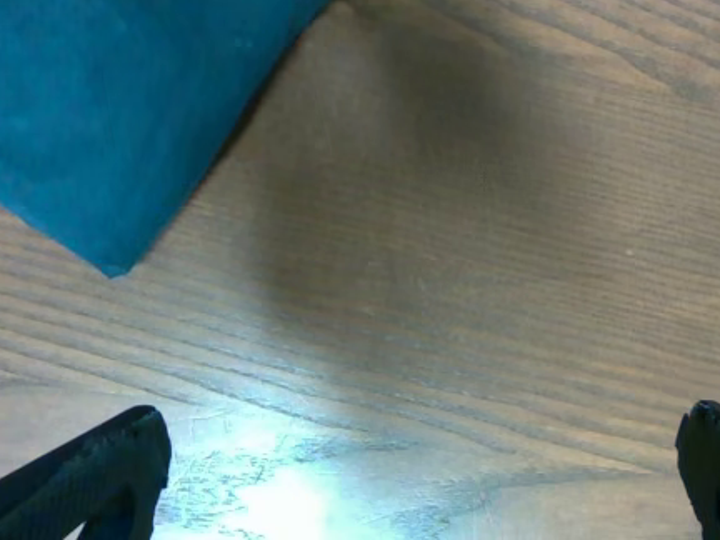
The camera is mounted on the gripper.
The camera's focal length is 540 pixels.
Tell me how much farther the gripper must advance to line up with the navy cloth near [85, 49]. I need it in cm. Roughly is fine. Answer in JSON.
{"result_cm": 10}
Left or right of the claw is the navy cloth? Answer in JSON.
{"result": "left"}
